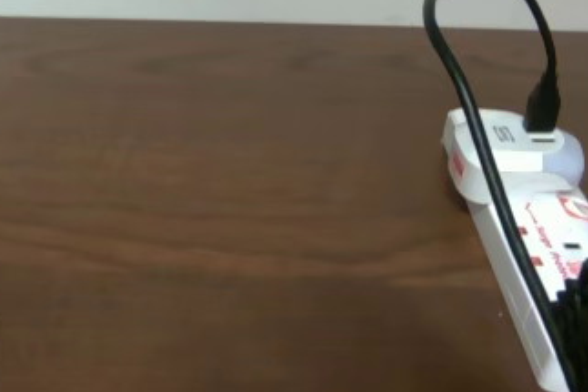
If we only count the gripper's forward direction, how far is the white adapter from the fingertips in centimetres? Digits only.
18.5
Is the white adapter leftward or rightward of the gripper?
right
